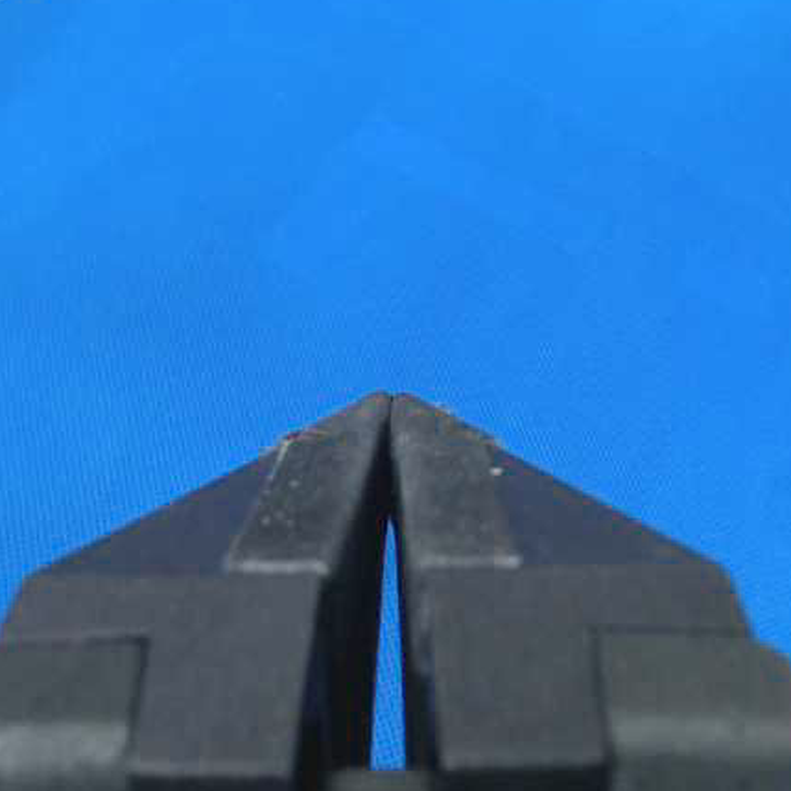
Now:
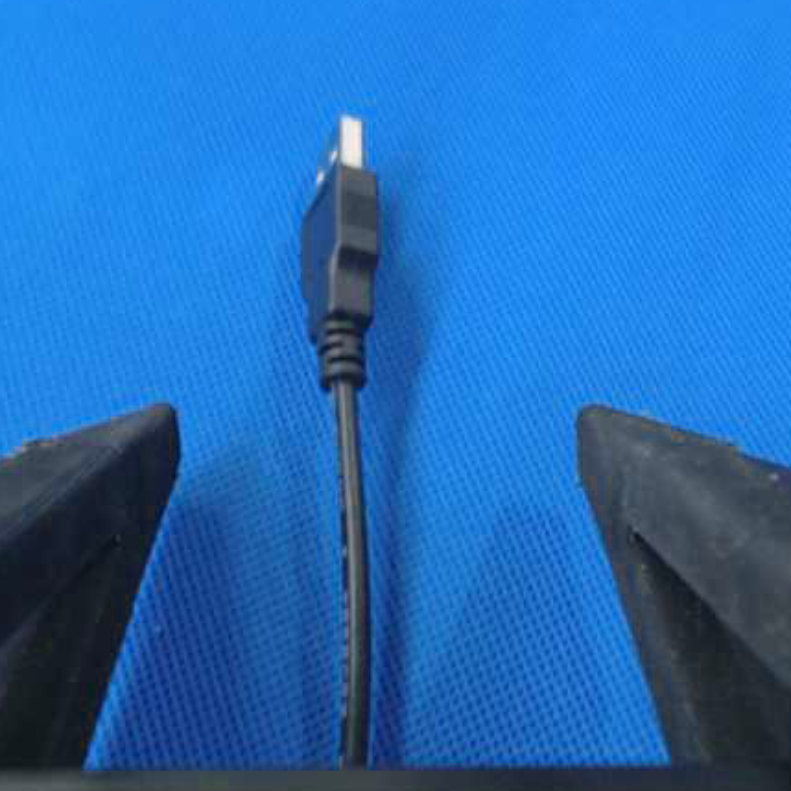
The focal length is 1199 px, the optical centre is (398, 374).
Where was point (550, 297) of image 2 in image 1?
hidden
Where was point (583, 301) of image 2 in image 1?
hidden
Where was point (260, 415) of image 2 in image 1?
hidden
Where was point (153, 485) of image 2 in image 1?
on the gripper
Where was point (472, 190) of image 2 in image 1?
hidden
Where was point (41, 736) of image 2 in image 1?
on the gripper
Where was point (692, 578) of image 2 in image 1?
on the gripper
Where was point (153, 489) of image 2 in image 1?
on the gripper
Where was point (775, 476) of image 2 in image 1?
on the gripper
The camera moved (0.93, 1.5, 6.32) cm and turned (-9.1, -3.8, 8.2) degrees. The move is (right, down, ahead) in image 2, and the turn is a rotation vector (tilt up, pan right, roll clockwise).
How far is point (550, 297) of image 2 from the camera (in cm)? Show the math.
Same point in image 1: hidden, so can't triangulate
Depth by eye ≈ 19.5 cm
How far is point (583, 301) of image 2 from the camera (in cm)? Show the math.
Same point in image 1: hidden, so can't triangulate
Depth by eye ≈ 19.5 cm
